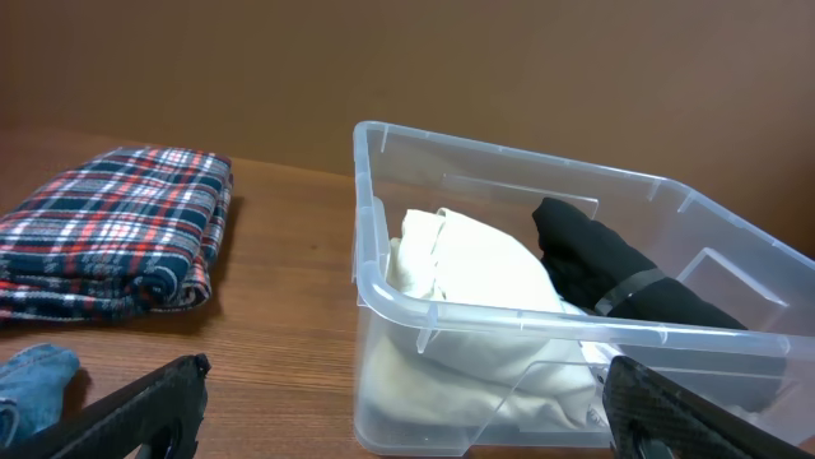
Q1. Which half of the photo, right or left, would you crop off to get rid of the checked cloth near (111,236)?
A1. Left.

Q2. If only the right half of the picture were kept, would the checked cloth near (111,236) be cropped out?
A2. Yes.

